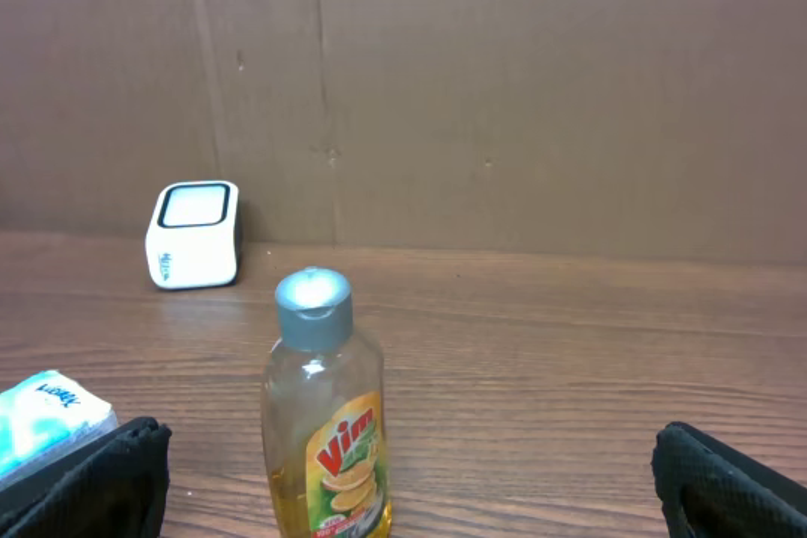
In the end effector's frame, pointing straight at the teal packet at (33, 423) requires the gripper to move down.
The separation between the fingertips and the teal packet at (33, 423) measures 19.4 centimetres.
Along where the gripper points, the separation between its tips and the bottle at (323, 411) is 8.9 centimetres.
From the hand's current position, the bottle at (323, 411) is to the left.
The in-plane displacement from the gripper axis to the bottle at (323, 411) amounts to 4.3 centimetres left and 7.1 centimetres down.
